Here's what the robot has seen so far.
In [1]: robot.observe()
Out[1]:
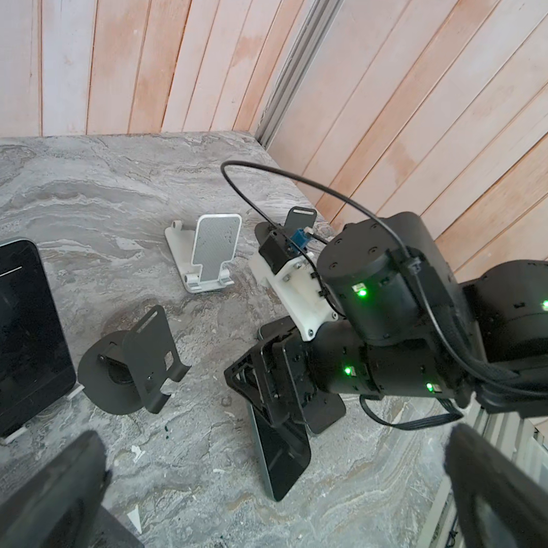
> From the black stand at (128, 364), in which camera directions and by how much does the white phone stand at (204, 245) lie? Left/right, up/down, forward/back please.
Right 4 centimetres, up 10 centimetres and forward 14 centimetres
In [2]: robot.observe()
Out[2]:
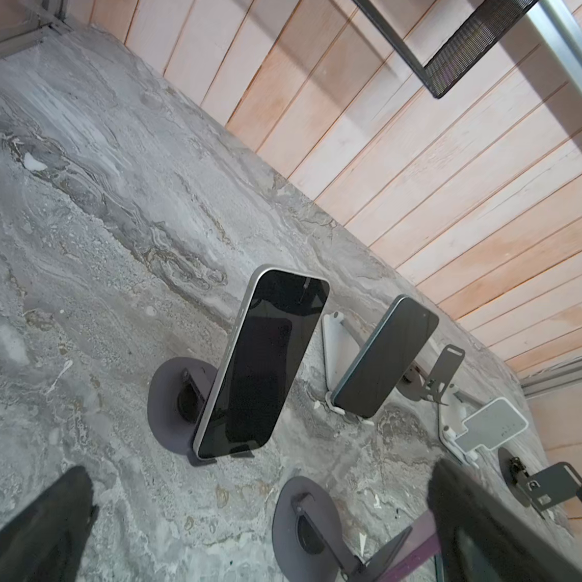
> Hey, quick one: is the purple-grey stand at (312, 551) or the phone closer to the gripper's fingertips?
The phone
